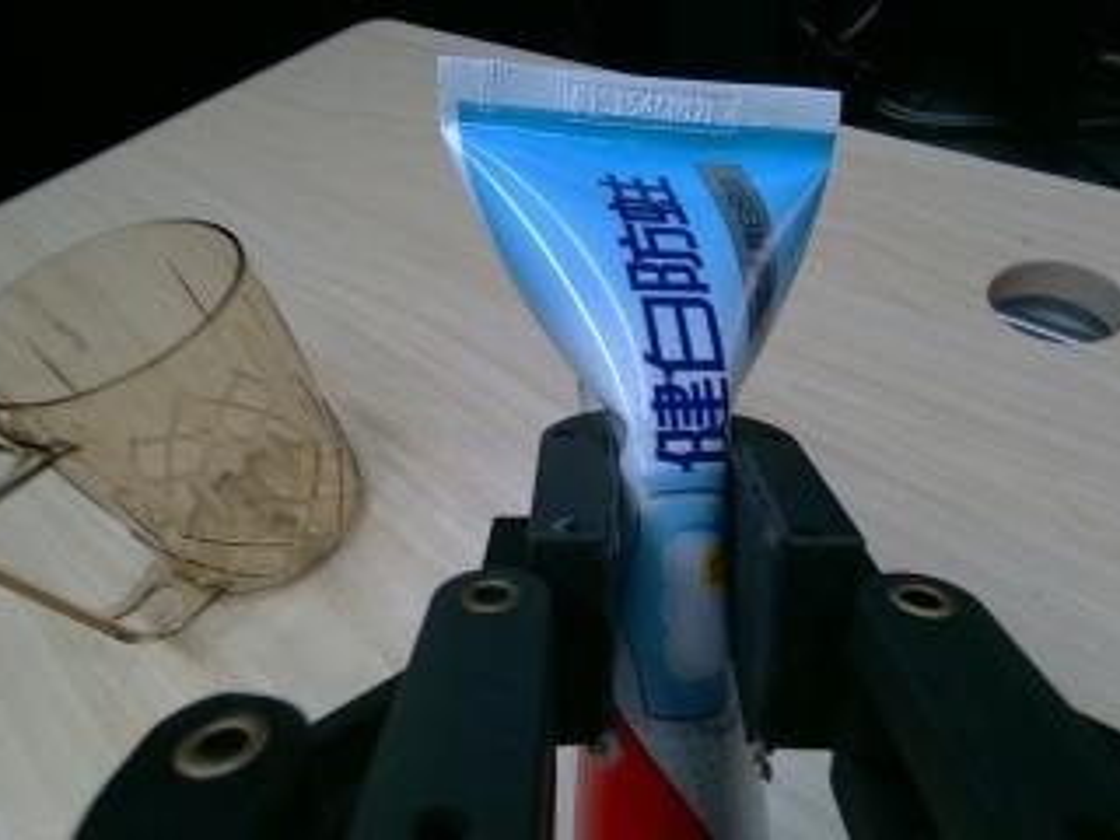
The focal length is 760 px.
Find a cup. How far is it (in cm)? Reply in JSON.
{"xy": [152, 421], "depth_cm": 19.2}
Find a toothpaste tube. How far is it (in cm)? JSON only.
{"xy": [659, 264], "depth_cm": 9.7}
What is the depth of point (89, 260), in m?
0.226
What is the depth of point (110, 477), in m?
0.203
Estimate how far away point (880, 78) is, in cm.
160.7
